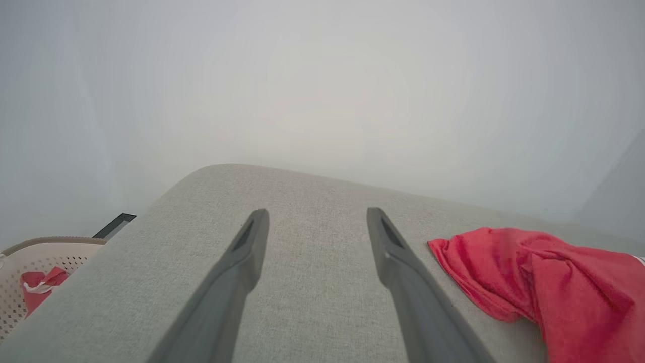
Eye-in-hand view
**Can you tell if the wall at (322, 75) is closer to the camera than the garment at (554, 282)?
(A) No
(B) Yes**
(A) No

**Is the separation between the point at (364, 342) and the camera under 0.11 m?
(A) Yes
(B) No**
(B) No

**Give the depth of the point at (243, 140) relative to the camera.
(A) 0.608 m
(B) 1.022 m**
(A) 0.608 m

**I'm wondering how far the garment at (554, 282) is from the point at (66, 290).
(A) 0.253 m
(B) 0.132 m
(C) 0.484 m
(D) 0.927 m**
(C) 0.484 m

